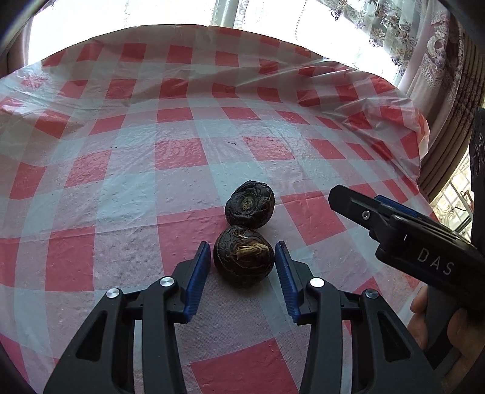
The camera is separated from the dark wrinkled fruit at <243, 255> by 4 in.
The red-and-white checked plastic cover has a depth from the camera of 8 in.
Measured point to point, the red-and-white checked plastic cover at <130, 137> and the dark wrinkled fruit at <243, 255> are 8 in apart.
